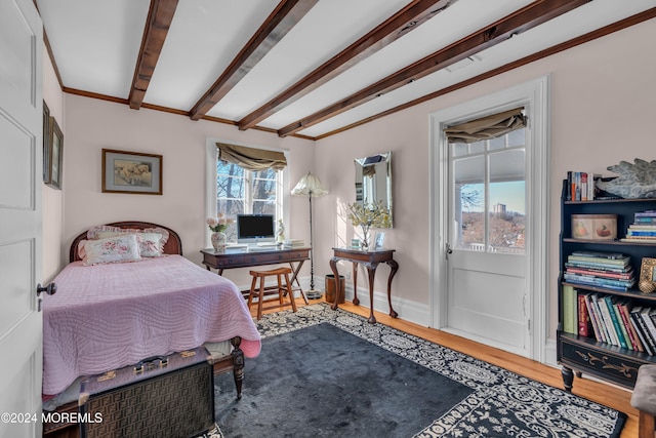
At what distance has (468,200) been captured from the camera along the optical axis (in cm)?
326

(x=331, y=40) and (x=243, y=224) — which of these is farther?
(x=243, y=224)

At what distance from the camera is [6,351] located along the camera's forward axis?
1.00 meters

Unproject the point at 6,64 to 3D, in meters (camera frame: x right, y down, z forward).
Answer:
(-1.03, -0.50, 1.03)

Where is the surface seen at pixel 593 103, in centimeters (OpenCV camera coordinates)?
(195, -85, 236)

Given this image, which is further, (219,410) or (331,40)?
(331,40)

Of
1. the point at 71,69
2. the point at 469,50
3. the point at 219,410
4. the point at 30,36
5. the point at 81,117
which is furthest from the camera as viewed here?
the point at 81,117

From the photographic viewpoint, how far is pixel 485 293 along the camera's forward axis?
10.2 feet

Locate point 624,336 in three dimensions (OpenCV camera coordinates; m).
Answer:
(1.88, 0.75, 2.03)

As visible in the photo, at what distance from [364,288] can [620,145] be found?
9.86 feet

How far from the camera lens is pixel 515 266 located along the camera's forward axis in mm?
2887

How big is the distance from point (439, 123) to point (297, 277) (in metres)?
2.99

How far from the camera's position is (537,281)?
265 cm

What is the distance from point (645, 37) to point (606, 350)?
2069 millimetres

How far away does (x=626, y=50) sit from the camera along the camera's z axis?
221cm

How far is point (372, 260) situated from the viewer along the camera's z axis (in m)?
3.63

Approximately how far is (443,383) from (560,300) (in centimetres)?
103

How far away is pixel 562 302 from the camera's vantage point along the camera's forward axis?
2.30m

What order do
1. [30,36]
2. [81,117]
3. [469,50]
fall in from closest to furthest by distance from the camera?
[30,36] < [469,50] < [81,117]

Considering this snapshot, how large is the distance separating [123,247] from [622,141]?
14.2 feet

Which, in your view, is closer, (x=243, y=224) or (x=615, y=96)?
(x=615, y=96)

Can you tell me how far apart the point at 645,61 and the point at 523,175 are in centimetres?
105

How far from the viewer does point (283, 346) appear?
9.85 feet
